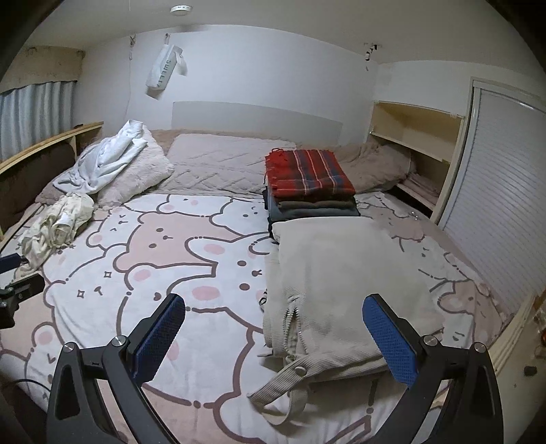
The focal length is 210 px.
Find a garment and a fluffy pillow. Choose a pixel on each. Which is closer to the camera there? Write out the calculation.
Garment: at (300, 173), depth ≈ 63.0 cm
Fluffy pillow: at (150, 167), depth ≈ 75.5 cm
Comparison: 63.0 < 75.5
Closer: garment
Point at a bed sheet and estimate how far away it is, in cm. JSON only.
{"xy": [201, 248], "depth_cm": 56.5}
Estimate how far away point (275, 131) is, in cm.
125.5
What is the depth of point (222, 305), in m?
0.415
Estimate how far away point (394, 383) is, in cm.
26.2
